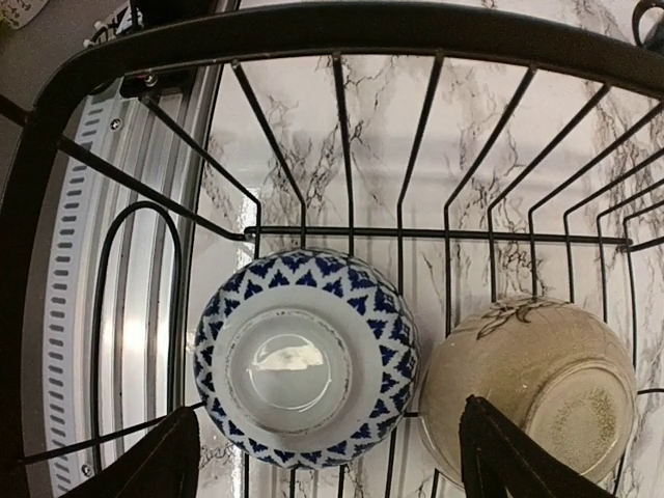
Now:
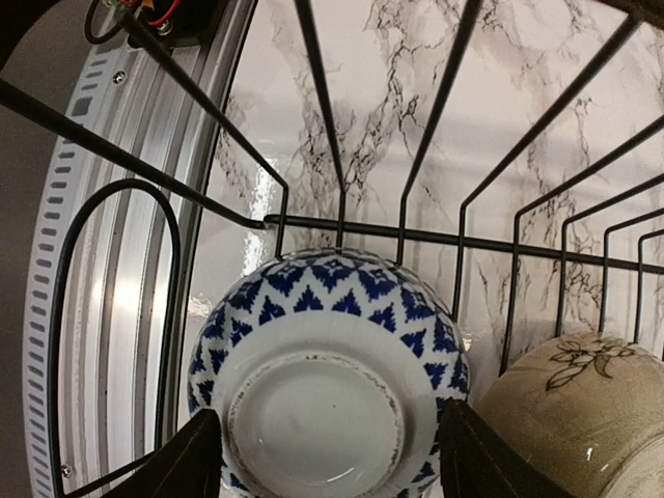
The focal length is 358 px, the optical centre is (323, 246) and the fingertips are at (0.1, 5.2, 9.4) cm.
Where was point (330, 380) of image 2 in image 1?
[295, 330]
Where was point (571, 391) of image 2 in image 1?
[497, 337]
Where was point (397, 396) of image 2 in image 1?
[344, 338]
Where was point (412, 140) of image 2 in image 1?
[359, 158]
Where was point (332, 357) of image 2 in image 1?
[294, 312]
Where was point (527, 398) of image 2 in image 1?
[464, 349]
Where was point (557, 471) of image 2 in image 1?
[490, 400]
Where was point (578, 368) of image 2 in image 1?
[503, 319]
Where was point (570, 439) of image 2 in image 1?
[498, 373]
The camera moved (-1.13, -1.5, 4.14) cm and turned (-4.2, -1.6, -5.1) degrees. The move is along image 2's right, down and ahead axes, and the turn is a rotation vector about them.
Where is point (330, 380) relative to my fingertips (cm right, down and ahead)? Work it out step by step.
Same point in image 1: (295, 330)
Lens distortion: small
Without the rotation = (295, 330) rotated by (4.2, 1.6, 5.1) degrees = (299, 300)
Disparity in y = 300 - 380 = -80 px
Pixels from centre = 300 - 246 = 54 px
Depth = (focal length · move down - pixels from centre · move ahead) / disparity = (358 · (-1.5) - 54 · 4.14) / (-80) = (-537 - 223.56) / (-80) = -760.56 / (-80) = 9.5 cm
Right of the camera = (x - centre x) · depth / focal length = (330 - 323) · 9.5 / 358 = 0.2 cm
Down from the camera = (y - centre y) · depth / focal length = (380 - 246) · 9.5 / 358 = 3.6 cm
From the fingertips = (right, down, depth) - fingertips = (0.2, 3.6, 9.5) - (0.1, 5.2, 9.4) = (0.1, -1.6, 0.1) cm
Between the fingers? maybe
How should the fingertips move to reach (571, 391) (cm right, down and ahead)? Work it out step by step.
Same point in image 1: (497, 337)
Lens distortion: too large to triangulate
Depth by eye ≈ 9.6 cm
Right of the camera ≈ 8.5 cm
Down from the camera ≈ 5.0 cm
From the fingertips = (right, down, depth) - fingertips = (8.5, 5.0, 9.6) - (0.1, 5.2, 9.4) = (8.4, -0.2, 0.2) cm
Between the fingers? no
